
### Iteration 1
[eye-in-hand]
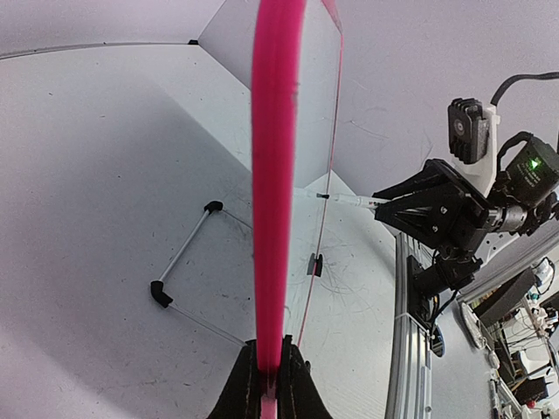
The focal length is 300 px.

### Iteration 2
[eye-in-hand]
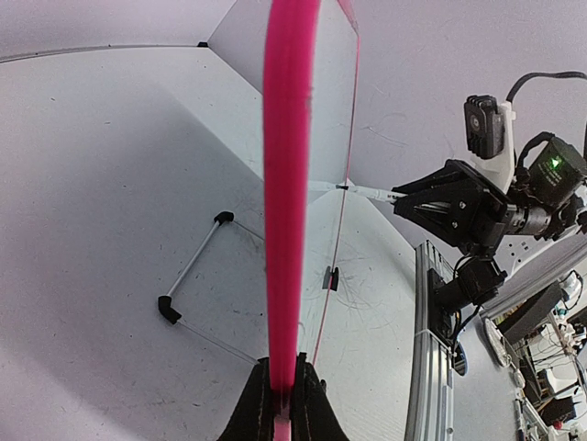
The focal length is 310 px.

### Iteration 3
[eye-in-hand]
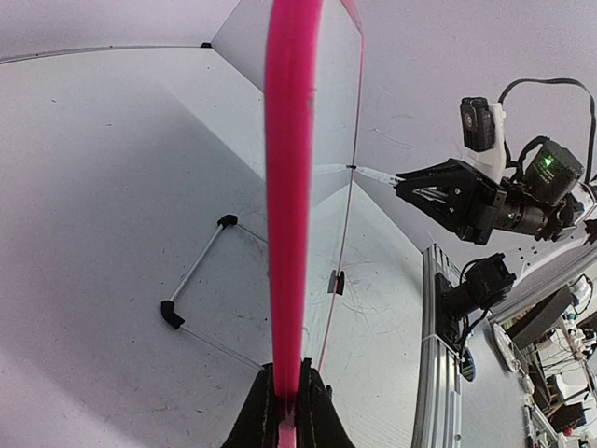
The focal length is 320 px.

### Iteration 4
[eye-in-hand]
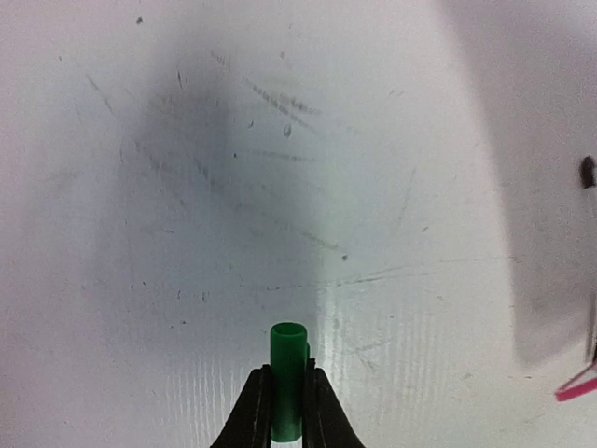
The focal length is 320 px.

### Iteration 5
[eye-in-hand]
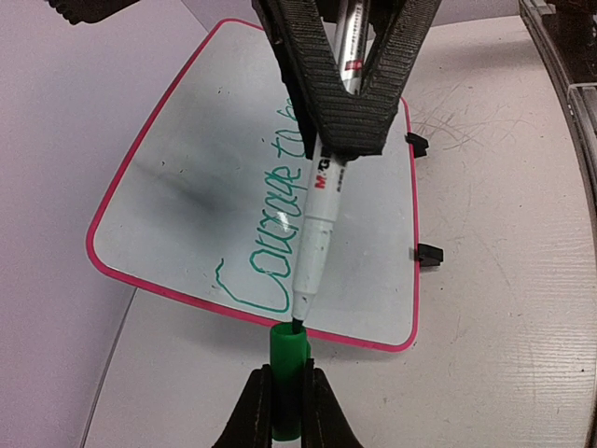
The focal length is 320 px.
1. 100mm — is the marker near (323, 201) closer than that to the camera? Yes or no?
Yes.
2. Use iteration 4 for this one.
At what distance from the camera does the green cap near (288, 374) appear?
Around 86mm.
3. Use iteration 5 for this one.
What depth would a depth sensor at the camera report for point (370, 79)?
78mm, roughly.
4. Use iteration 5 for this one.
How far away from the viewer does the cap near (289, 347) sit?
Looks like 87mm.
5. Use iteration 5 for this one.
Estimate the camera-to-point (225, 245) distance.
Estimated at 230mm.
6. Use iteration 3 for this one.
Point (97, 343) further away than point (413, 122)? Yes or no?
No.
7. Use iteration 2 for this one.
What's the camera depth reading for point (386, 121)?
643mm or so.
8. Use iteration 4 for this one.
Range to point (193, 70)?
I'd estimate 146mm.
